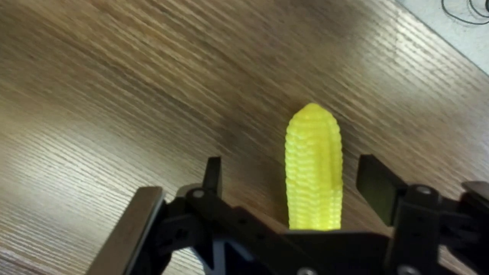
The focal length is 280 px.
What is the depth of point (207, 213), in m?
0.101
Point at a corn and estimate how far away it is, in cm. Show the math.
Position in the image: (314, 170)
Edge pixels: (285, 166), (342, 166)
Size in the image = 342 − 285 = 57 px
Physical size ≈ 3.0 cm
Depth = focal length × physical size / size in the image = 280 × 3.0 / 57 = 14.7 cm
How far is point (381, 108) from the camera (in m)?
0.162
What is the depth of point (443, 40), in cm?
14.6
